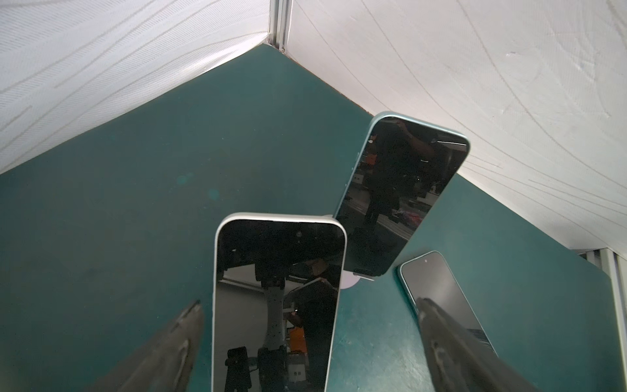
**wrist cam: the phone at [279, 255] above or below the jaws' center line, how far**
0.5 centimeters up.

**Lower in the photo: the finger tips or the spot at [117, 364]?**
The spot at [117, 364].

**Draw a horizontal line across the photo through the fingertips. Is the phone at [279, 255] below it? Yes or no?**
No.

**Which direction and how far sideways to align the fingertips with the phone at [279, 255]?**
1.7 centimeters left.

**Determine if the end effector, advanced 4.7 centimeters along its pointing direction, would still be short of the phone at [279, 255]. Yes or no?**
No.

